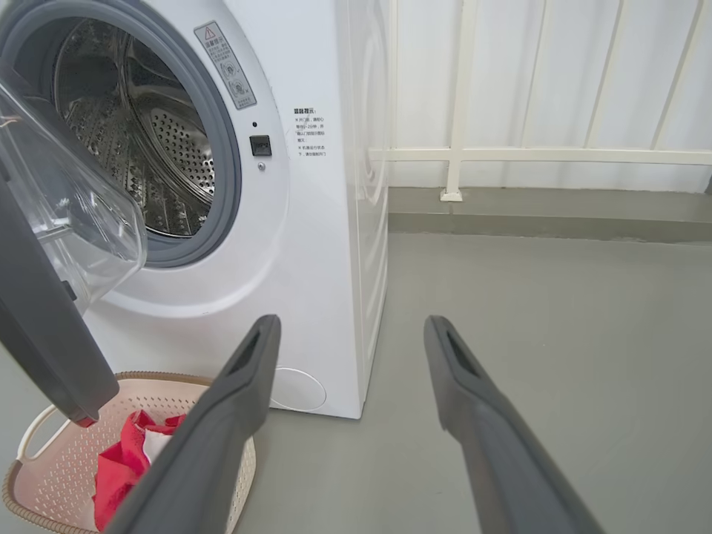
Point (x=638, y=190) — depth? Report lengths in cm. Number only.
113.1
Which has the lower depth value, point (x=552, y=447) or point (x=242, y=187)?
point (x=242, y=187)
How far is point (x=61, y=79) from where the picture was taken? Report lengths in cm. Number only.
43.0
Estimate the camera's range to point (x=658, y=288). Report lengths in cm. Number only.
82.5
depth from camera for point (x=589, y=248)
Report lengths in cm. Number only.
100.0
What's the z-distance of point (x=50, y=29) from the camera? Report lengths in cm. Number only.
35.0
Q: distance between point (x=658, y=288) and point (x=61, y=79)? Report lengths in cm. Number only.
115.2
